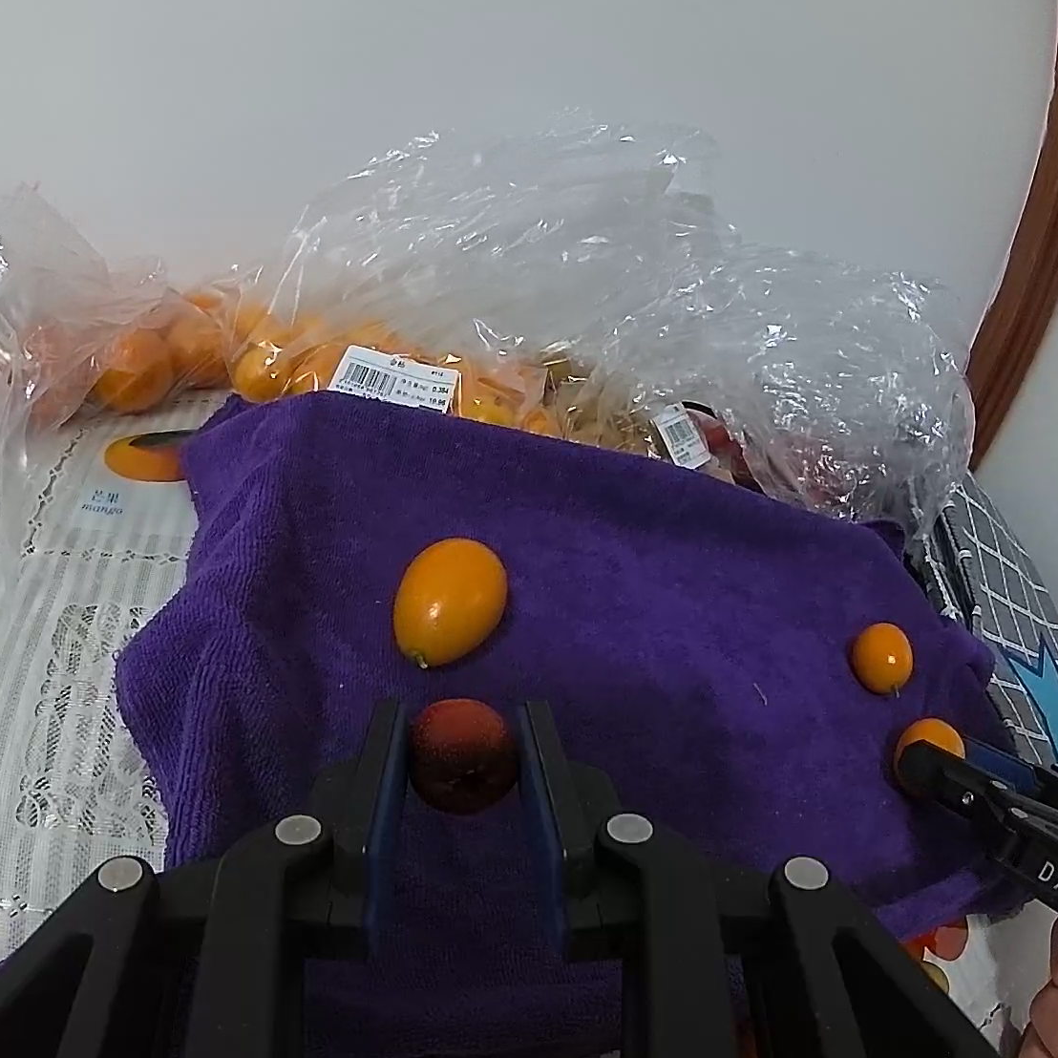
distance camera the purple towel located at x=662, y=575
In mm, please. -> 248 millimeters
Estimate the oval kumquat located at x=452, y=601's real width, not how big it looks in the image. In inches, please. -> 1.3 inches
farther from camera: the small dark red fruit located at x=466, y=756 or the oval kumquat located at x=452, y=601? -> the oval kumquat
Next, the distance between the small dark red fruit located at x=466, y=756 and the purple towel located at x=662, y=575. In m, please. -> 0.169 meters
